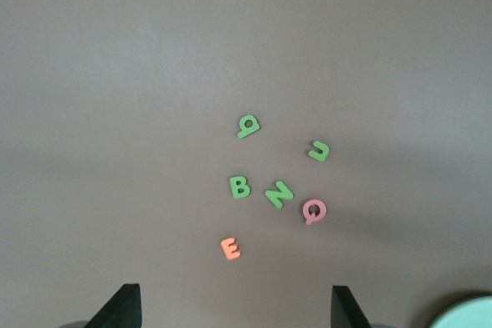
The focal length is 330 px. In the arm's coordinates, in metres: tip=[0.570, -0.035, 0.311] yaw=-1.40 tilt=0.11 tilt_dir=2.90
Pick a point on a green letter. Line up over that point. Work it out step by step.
Green letter: pixel (273, 194)
Where the gripper would land: (258, 184)
Offset right in the image ≈ 0.021 m
Offset up in the image ≈ -0.015 m
Image right, in the arm's axes = (cos(yaw), sin(yaw)) = (cos(-1.40), sin(-1.40)) = (0.170, -0.985)
Image up, in the arm's axes = (-sin(yaw), cos(yaw)) = (0.985, 0.170)
Move = offset right · image right + offset up · image up = 0.021 · (0.170, -0.985) + (-0.015) · (0.985, 0.170) = (-0.011, -0.023) m
Target = tip + move = (0.570, -0.035) + (-0.011, -0.023) = (0.559, -0.058) m
Distance to move = √((-0.011)² + (-0.023)²) = 0.025 m
Lined up already (within 0.02 m)? 0.025 ≥ 0.02, so no
